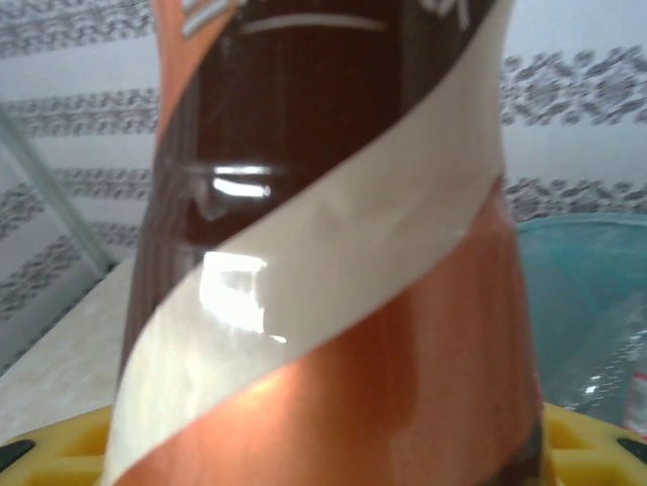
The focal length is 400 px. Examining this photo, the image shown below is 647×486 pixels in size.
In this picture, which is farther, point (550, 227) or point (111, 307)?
point (111, 307)

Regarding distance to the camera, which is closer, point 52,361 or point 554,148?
point 554,148

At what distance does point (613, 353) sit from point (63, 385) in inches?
30.46

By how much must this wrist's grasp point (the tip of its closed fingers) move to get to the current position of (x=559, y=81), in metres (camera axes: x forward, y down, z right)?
(0.283, -0.194, 0.225)

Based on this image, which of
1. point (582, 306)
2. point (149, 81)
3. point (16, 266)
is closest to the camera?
point (582, 306)

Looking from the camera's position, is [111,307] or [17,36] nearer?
[17,36]

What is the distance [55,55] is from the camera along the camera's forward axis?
0.590 meters

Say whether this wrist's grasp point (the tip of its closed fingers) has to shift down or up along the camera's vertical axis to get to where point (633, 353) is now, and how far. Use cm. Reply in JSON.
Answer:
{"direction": "down", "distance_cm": 5.0}

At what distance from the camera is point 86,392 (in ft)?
2.107

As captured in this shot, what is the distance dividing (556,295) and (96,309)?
2.652 ft

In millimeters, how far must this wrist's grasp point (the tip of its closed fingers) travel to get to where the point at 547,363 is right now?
349

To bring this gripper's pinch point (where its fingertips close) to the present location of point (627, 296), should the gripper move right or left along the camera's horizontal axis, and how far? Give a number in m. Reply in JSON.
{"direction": "right", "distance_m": 0.253}

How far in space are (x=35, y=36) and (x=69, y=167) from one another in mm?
251

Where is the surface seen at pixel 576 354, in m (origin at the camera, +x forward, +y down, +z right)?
(0.359, 0.098, 0.231)

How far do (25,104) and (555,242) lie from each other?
83.6cm

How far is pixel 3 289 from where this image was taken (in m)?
0.762

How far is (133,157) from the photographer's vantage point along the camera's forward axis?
0.677m

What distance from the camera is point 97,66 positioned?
1.887 feet

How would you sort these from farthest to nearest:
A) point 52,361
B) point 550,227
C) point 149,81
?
point 52,361 → point 149,81 → point 550,227

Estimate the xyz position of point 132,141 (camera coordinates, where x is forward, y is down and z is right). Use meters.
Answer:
(0.652, -0.175, -0.315)

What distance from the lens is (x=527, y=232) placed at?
0.321 m

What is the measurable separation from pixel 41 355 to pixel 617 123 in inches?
36.82

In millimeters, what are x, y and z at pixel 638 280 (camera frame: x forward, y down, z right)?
(320, 27, 256)

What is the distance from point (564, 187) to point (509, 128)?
0.315 feet

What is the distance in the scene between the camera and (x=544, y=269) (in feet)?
1.102

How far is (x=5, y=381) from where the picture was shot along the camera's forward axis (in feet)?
2.288

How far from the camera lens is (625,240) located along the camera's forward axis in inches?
12.19
